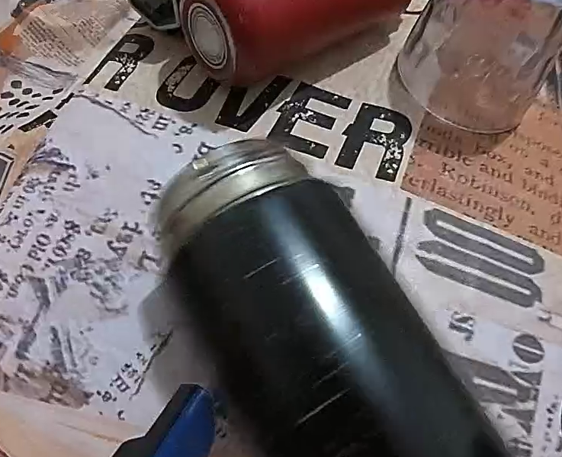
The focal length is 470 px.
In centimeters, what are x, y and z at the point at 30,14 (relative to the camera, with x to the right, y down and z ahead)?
(-23.7, -19.2, 34.9)

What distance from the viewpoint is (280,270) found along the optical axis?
0.119 m

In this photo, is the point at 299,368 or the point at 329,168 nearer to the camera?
the point at 299,368

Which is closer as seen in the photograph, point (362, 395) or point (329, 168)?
point (362, 395)

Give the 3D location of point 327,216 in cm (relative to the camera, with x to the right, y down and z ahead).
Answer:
(1.3, -0.3, 13.0)

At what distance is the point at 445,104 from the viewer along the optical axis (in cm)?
20.7

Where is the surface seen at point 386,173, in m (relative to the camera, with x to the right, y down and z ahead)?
(0.045, -0.024, 0.198)

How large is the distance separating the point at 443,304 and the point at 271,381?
8.8 cm

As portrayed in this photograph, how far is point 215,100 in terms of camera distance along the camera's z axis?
0.213 meters

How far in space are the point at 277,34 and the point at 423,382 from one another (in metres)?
0.147

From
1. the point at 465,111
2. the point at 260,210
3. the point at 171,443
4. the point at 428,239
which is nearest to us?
the point at 171,443

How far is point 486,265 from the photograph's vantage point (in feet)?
0.589

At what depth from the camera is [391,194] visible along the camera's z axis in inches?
7.58

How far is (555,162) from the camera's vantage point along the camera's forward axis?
0.211 m

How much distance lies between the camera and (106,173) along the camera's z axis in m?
0.191

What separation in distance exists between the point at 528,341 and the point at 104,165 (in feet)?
0.631

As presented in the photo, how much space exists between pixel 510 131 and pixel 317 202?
5.56 inches

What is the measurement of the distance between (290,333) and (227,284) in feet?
0.071

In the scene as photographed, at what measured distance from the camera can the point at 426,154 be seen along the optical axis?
0.667ft

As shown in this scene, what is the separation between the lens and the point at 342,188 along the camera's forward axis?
0.634 feet

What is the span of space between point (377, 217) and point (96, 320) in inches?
4.60

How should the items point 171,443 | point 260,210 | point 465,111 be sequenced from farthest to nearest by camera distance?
point 465,111
point 260,210
point 171,443
